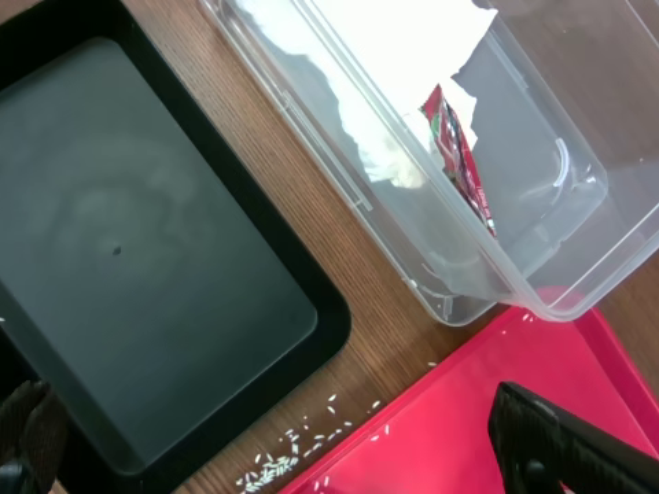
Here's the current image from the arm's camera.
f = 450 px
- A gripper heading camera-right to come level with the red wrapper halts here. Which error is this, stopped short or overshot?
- Stopped short
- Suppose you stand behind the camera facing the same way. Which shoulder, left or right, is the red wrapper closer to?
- Right
